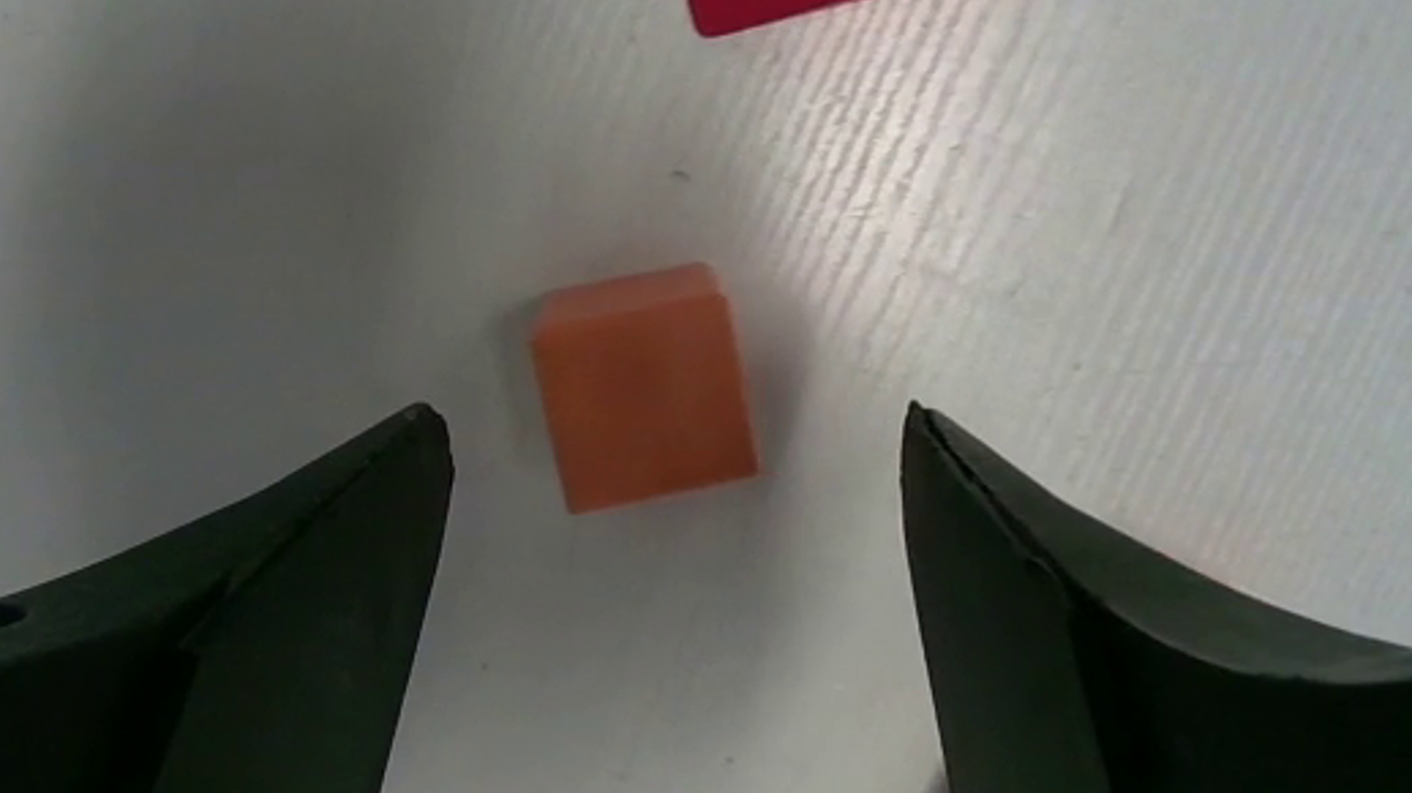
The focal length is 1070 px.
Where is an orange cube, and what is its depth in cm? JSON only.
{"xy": [644, 382], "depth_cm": 15.8}
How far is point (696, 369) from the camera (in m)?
0.158
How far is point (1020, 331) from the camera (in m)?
0.192
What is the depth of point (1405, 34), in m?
0.187
